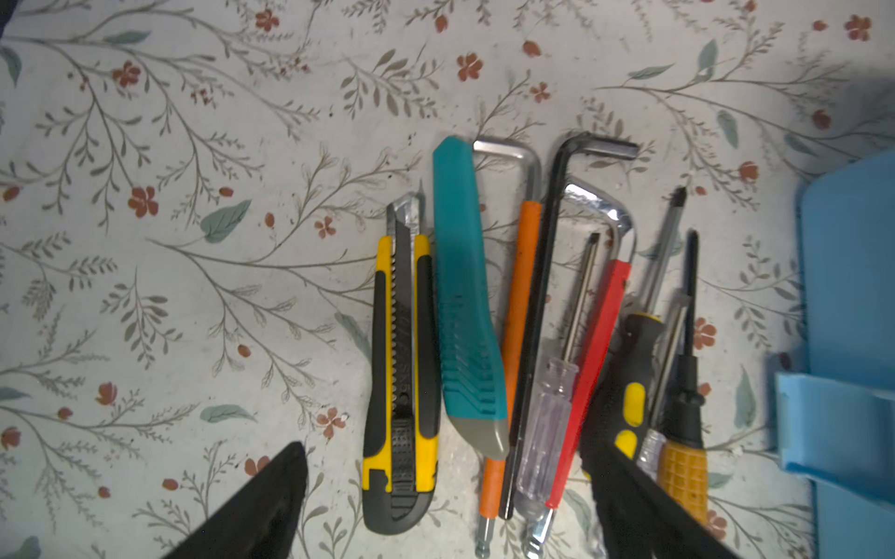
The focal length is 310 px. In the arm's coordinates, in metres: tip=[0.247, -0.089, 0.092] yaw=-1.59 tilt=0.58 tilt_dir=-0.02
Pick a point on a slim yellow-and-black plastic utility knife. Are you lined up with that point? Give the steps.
Slim yellow-and-black plastic utility knife: at (405, 398)
Where the gripper would land: (445, 400)
Error right in the image ≈ -0.020 m
Error up in the image ≈ 0.002 m
Image right, in the arm's axes = (cos(yaw), sin(yaw)) = (cos(-1.59), sin(-1.59)) = (-0.019, -1.000)
Image up, in the arm's axes = (-sin(yaw), cos(yaw)) = (1.000, -0.019)
Move = error right × image right + error up × image up = -0.020 × (-0.019, -1.000) + 0.002 × (1.000, -0.019) = (0.002, 0.020) m
New position = tip + move = (0.247, -0.089) + (0.002, 0.020) = (0.249, -0.069) m
Distance to move = √(0.002² + 0.020²) = 0.02010 m
Lined up (within 0.02 m)? 0.02010 ≥ 0.02, so no
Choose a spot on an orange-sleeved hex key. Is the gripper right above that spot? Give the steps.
Orange-sleeved hex key: at (489, 146)
Where the gripper would land: (445, 400)
Error right in the image ≈ 0.026 m
Error up in the image ≈ 0.132 m
Image right, in the arm's axes = (cos(yaw), sin(yaw)) = (cos(-1.59), sin(-1.59)) = (-0.019, -1.000)
Image up, in the arm's axes = (-sin(yaw), cos(yaw)) = (1.000, -0.019)
Move = error right × image right + error up × image up = 0.026 × (-0.019, -1.000) + 0.132 × (1.000, -0.019) = (0.132, -0.029) m
New position = tip + move = (0.247, -0.089) + (0.132, -0.029) = (0.379, -0.118) m
Distance to move = √(0.132² + (-0.029)²) = 0.135 m
Lined up (within 0.02 m)? 0.135 ≥ 0.02, so no
